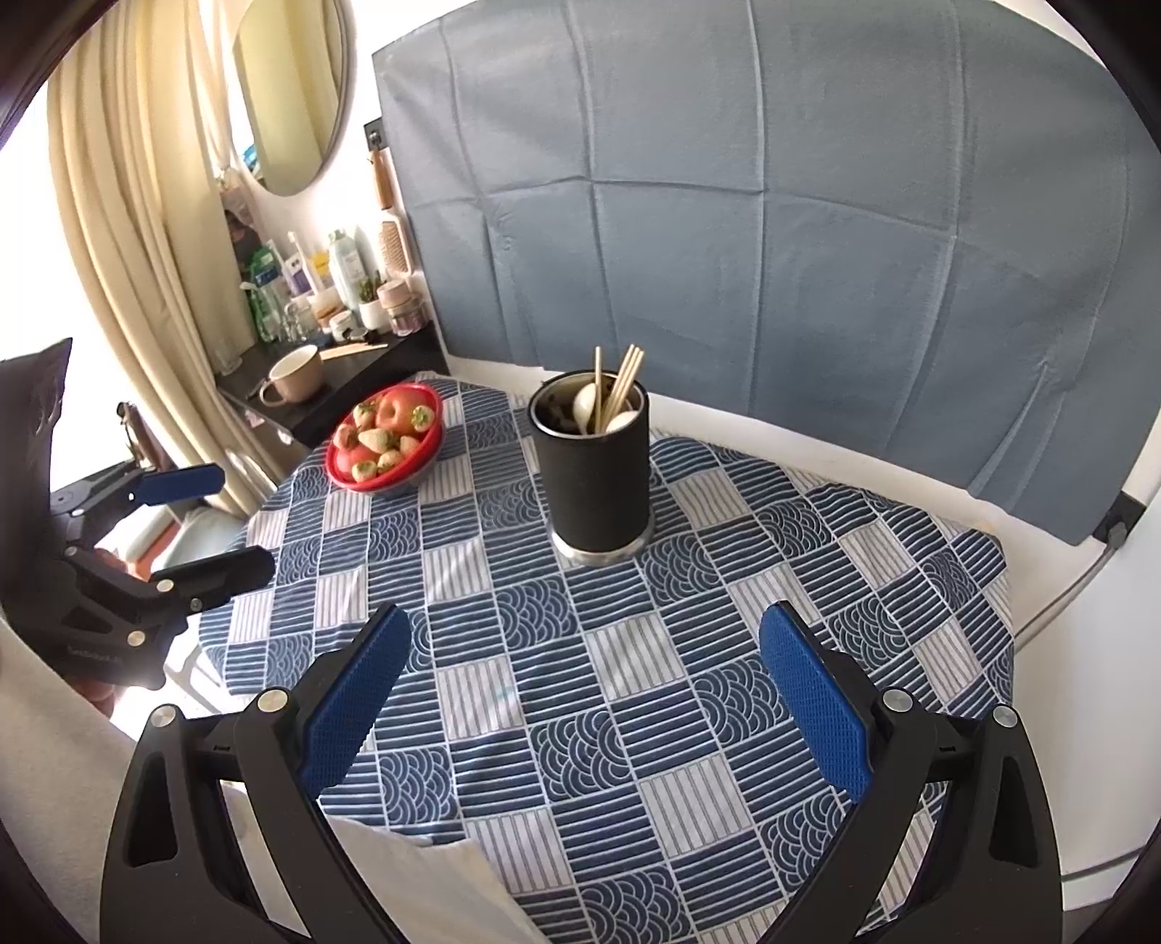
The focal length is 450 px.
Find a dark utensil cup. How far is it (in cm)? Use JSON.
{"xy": [594, 476], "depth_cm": 37.7}
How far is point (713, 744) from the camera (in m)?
0.310
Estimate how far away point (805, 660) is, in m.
0.087
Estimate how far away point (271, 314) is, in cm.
87.0
